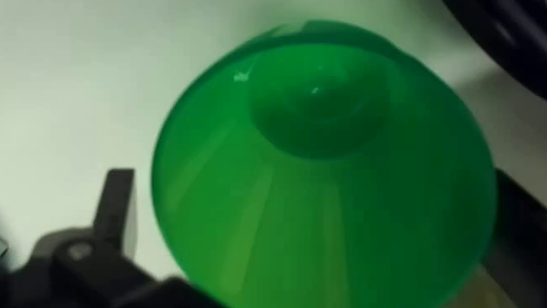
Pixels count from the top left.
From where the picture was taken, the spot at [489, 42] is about 17 cm away.
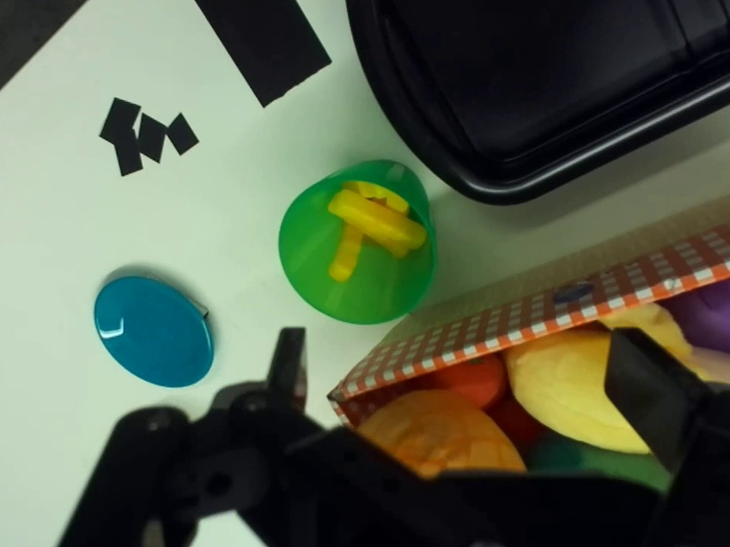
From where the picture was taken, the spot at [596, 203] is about 31 cm away.
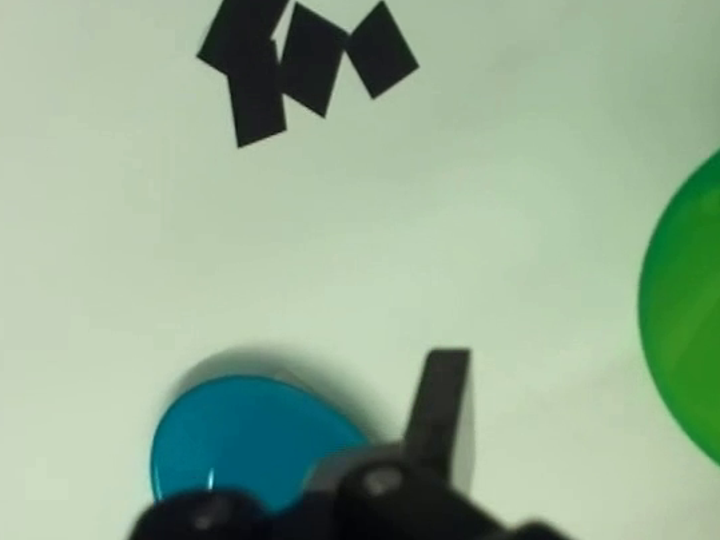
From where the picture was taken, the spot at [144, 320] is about 34 cm away.
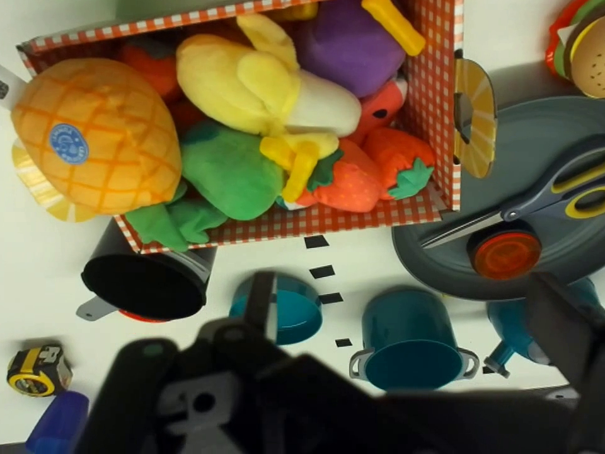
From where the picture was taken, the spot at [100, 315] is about 51 cm away.
